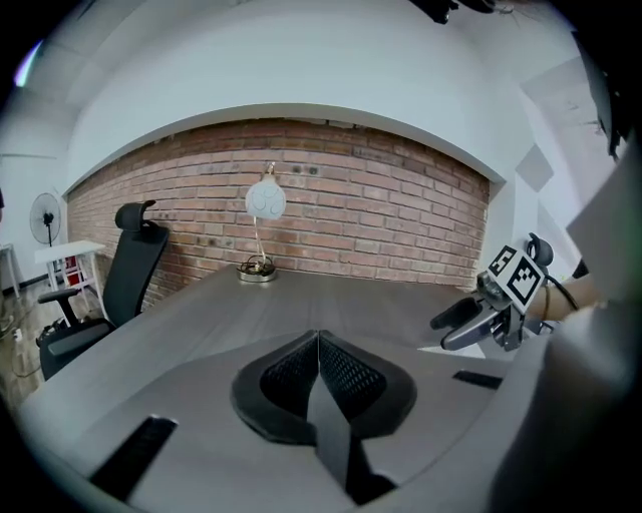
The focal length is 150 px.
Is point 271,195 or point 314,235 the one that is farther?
point 314,235

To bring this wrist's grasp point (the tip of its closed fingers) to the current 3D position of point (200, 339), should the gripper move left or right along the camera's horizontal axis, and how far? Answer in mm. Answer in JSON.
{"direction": "left", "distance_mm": 228}

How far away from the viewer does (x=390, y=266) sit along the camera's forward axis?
68.0 cm

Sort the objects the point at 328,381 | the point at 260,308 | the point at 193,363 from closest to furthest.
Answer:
the point at 328,381
the point at 193,363
the point at 260,308

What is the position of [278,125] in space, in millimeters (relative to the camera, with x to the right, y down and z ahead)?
(-176, -594, 543)

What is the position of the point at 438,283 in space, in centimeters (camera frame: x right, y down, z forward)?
(66.8, 14.2, 70.1)

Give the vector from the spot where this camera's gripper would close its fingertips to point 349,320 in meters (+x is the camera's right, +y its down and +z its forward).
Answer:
(0.073, 0.105, 0.252)

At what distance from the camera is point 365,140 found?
0.559 metres

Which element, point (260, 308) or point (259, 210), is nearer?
point (260, 308)

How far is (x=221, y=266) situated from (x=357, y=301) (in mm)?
649

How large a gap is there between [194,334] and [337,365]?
0.302m

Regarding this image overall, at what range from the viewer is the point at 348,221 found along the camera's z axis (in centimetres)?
63.9

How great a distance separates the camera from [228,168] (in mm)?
584

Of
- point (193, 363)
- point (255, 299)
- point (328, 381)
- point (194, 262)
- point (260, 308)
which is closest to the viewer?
point (328, 381)

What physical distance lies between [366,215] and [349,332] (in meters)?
0.493

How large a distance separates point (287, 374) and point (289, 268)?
0.618 meters

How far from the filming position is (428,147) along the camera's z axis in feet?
1.814

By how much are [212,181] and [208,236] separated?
269mm

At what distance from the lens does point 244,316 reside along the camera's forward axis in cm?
32.0

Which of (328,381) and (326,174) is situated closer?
(328,381)

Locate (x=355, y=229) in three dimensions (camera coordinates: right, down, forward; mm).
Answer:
(166, -121, 646)

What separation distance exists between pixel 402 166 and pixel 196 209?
101.3 cm

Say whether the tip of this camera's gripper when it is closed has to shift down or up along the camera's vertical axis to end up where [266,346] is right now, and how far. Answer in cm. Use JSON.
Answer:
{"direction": "down", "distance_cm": 10.4}

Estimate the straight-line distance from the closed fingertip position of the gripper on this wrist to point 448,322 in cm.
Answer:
28.5

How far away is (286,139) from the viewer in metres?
0.560

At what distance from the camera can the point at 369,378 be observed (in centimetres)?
6.0

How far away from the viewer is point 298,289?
0.504 metres
